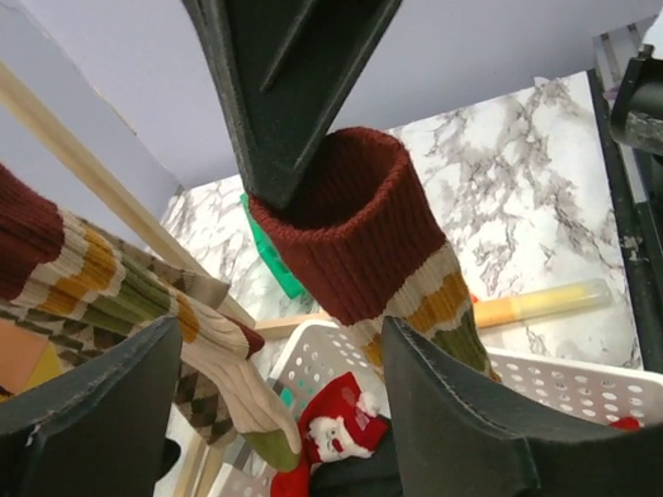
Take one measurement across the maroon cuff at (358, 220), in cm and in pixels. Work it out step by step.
True span ≈ 4.7 cm
Opposite edges: (294, 273), (416, 174)
Span in the image = √((416 - 294)² + (273 - 174)²) = 157 px
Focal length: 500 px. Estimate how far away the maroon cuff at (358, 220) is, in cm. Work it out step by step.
Distance from the camera = focal length · true span / span in the image = 500 · 4.7 / 157 = 15.0 cm
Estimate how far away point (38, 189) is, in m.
0.76
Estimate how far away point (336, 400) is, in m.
0.43
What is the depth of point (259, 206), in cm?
16.3
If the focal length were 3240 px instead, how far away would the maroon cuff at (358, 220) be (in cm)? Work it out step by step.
Distance from the camera = focal length · true span / span in the image = 3240 · 4.7 / 157 = 97.0 cm
